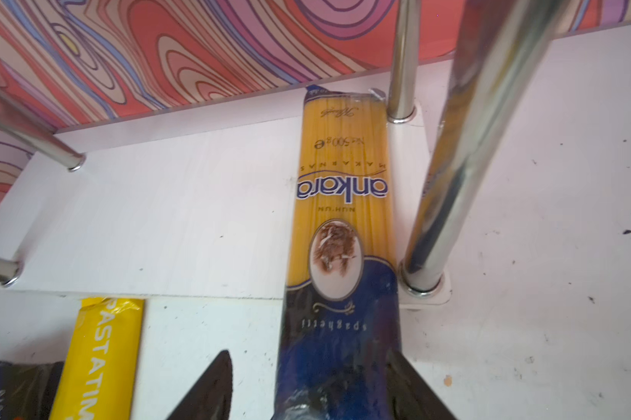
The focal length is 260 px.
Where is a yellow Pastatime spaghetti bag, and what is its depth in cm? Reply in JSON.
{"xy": [90, 411], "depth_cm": 24.5}
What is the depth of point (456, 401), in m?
0.20
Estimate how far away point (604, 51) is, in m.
0.30
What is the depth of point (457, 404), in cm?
20.0
